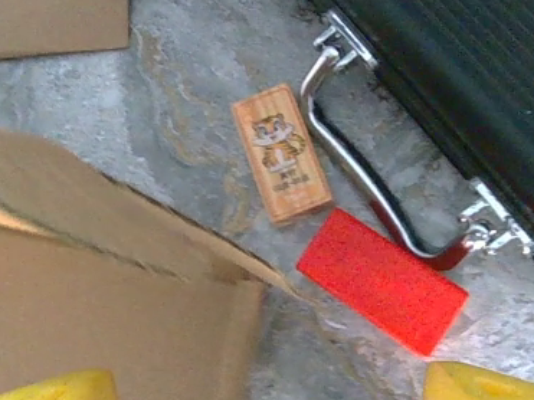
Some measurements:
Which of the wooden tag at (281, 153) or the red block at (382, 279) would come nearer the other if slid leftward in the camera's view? the red block
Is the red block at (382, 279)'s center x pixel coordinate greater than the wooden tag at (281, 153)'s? yes
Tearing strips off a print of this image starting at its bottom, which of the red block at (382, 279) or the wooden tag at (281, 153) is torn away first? the red block
